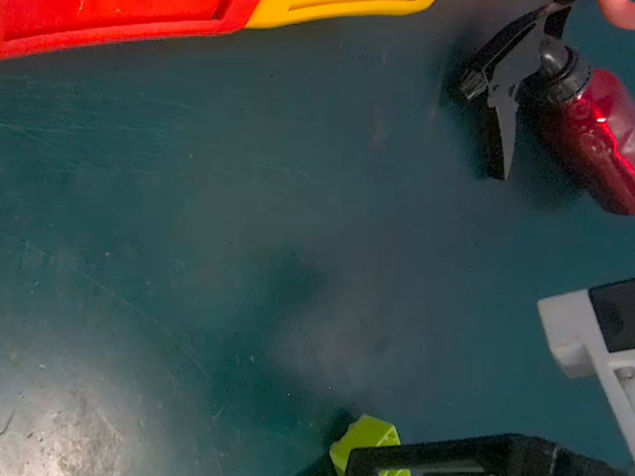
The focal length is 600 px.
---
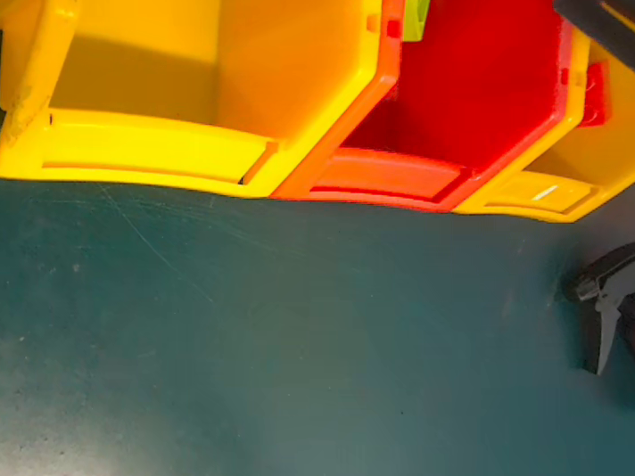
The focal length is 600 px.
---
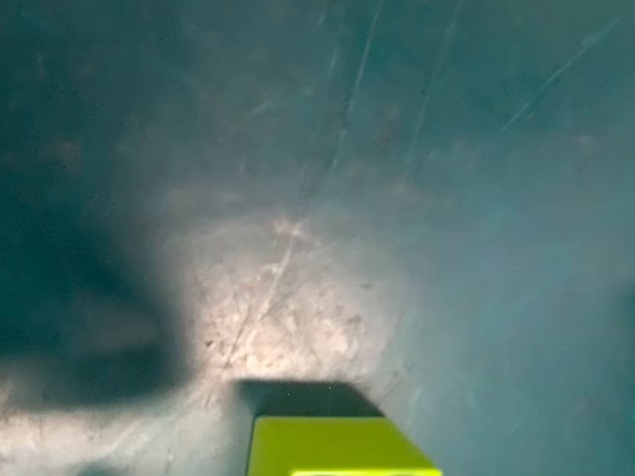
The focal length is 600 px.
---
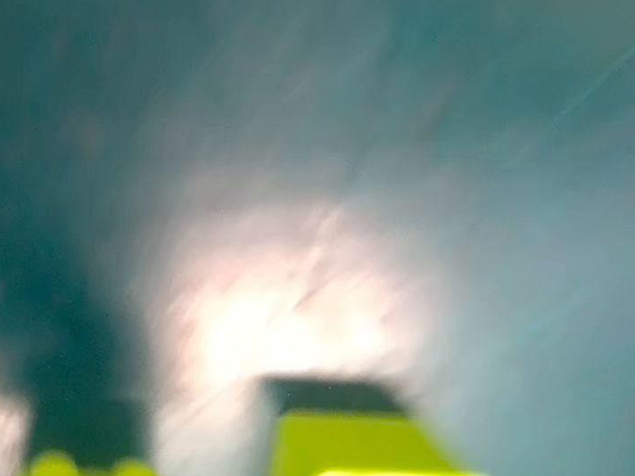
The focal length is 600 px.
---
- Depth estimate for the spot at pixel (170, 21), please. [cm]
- approximately 10.2 centimeters
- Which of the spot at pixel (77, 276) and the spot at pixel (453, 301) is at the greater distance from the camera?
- the spot at pixel (453, 301)
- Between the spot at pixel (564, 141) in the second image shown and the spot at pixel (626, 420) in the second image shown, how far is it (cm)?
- approximately 28.7 centimeters
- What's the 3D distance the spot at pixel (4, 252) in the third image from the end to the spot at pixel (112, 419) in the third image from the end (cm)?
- approximately 8.6 centimeters
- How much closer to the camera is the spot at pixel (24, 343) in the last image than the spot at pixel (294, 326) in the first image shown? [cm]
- 21.7 centimeters
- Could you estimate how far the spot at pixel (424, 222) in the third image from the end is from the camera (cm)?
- approximately 39.3 centimeters
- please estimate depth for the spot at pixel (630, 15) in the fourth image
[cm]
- approximately 13.6 centimeters
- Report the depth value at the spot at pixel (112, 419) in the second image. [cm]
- approximately 25.0 centimeters
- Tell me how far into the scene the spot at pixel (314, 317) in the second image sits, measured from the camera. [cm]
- approximately 33.3 centimeters
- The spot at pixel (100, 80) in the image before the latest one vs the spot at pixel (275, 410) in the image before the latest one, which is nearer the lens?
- the spot at pixel (100, 80) in the image before the latest one
